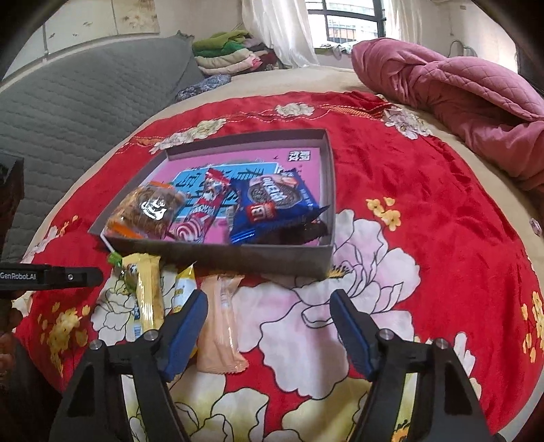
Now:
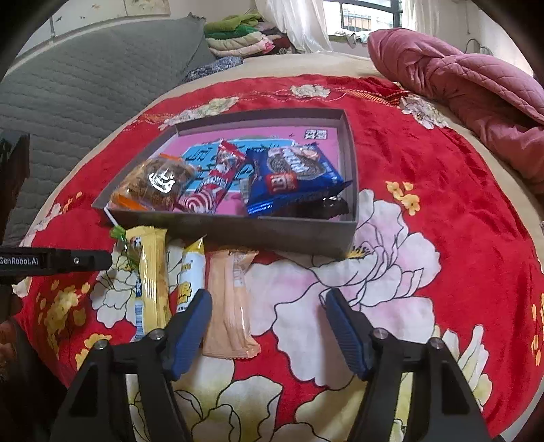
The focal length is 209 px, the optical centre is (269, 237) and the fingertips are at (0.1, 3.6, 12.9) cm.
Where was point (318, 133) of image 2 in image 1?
[302, 155]
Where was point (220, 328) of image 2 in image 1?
[211, 346]
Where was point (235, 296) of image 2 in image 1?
[224, 318]
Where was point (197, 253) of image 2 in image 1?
[188, 279]
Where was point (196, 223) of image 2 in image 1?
[186, 250]
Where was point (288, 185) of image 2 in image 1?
[267, 215]
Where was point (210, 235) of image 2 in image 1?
[200, 261]
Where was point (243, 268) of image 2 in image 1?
[231, 291]
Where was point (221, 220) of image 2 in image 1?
[209, 247]
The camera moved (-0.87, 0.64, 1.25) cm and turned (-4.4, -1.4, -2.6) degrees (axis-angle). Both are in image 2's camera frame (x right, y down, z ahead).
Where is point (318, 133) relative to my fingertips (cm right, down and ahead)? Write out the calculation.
In image 1: (302, 155)
Lens distortion: too large to triangulate
Depth by eye: about 25.5 cm
Right of the camera: about 6.7 cm
Down from the camera: about -14.2 cm
Offset = (right, down, depth) - fingertips = (6.7, -14.2, 25.5) - (0.1, 3.6, 12.9) = (6.6, -17.8, 12.6) cm
Between the fingers? no
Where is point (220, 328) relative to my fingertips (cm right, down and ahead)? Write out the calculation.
In image 1: (211, 346)
Lens distortion: too large to triangulate
Depth by eye: about 11.1 cm
Right of the camera: about -2.9 cm
Down from the camera: about 5.3 cm
Offset = (right, down, depth) - fingertips = (-2.9, 5.3, 11.1) - (0.1, 3.6, 12.9) = (-3.0, 1.7, -1.8) cm
Between the fingers? maybe
